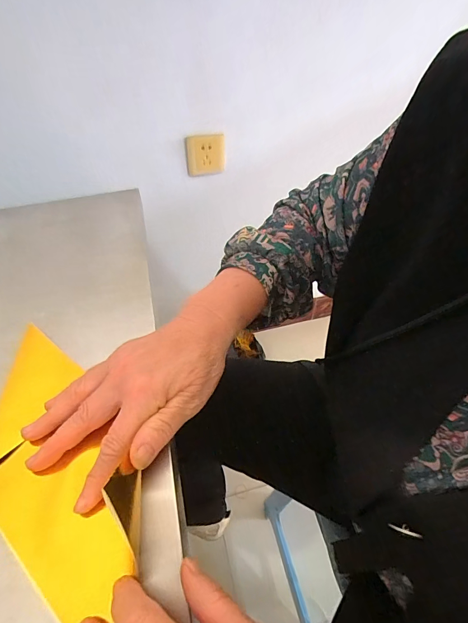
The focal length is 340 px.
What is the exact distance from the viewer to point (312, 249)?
357 millimetres

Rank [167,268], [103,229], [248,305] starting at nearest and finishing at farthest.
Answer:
1. [248,305]
2. [103,229]
3. [167,268]

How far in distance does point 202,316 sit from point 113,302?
12.7cm

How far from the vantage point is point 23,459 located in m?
0.252

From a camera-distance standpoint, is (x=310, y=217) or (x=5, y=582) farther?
(x=310, y=217)

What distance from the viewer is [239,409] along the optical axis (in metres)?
0.489

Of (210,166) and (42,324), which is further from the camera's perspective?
(210,166)

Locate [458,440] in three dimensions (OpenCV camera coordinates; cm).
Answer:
(14.2, 8.2, 21.3)

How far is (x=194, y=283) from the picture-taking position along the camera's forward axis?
105.5 cm

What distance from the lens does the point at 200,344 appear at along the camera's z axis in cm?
27.0

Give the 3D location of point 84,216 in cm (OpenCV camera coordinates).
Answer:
(-20.4, -13.0, 46.0)

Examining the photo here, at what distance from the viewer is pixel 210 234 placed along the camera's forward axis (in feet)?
3.166

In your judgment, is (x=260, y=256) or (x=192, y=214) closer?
(x=260, y=256)

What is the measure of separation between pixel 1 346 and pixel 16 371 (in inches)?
1.60

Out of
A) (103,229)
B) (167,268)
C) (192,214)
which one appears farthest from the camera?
(167,268)

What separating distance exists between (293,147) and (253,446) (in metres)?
0.686

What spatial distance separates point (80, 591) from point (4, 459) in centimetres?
11.1

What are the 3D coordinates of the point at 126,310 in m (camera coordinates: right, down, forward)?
(-0.113, -0.001, 0.356)

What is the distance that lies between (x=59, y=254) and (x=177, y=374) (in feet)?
0.873

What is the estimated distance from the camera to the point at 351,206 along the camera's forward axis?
0.313m

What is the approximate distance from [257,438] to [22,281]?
0.367 m

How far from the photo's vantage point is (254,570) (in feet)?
2.657

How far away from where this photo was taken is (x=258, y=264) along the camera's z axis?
12.98 inches
